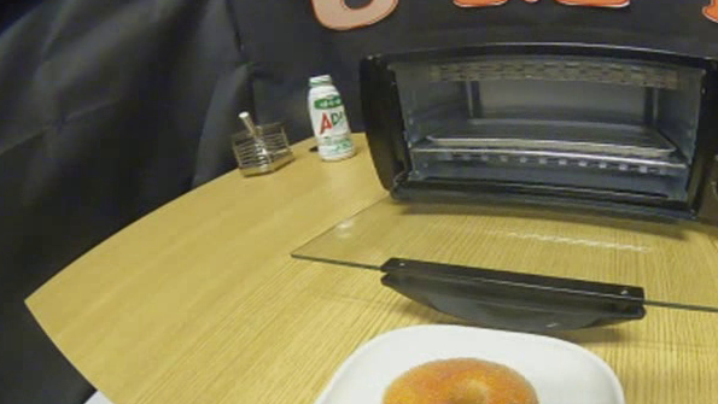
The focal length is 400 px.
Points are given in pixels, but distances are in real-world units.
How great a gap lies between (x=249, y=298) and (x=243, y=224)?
0.656ft

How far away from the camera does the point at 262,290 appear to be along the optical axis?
0.313 m

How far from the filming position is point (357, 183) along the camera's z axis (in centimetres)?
55.3

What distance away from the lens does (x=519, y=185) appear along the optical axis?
12.92 inches

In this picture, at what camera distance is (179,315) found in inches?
12.02

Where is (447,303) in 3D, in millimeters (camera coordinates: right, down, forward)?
(48, 64, 207)

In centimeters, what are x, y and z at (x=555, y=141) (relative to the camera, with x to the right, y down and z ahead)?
(16.7, -6.8, 31.5)

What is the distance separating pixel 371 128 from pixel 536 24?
60.9 cm

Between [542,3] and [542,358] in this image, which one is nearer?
[542,358]

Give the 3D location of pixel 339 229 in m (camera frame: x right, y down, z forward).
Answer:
(-0.019, 0.030, 0.388)

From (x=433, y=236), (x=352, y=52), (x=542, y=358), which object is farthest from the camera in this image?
(x=352, y=52)

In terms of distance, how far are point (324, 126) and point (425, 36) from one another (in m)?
0.388

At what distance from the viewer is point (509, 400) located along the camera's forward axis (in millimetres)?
126

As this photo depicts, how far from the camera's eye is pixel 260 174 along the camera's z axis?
2.518ft

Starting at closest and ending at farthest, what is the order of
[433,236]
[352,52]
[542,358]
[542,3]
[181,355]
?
[542,358] < [181,355] < [433,236] < [542,3] < [352,52]

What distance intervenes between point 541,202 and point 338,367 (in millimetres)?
225

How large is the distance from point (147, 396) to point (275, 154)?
0.637 m

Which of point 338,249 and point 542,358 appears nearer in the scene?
point 542,358

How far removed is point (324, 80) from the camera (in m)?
0.730

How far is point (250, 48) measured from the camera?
1.162 m

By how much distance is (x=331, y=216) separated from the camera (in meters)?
0.444

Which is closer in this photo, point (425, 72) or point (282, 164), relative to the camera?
point (425, 72)

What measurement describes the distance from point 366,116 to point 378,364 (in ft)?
0.878
